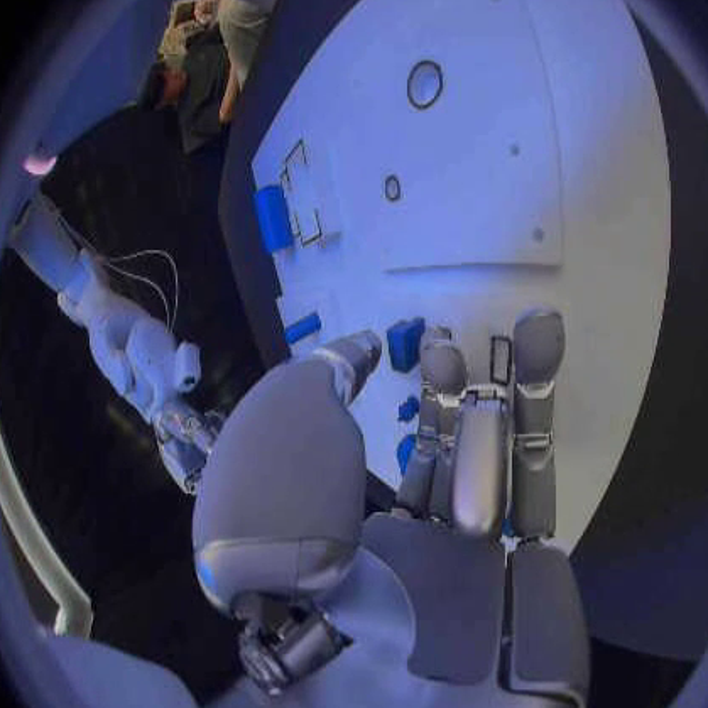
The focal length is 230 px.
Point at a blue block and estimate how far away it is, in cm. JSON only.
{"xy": [271, 206], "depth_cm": 18.8}
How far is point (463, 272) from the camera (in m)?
0.114
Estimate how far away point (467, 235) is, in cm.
10.0
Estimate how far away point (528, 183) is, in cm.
7.0
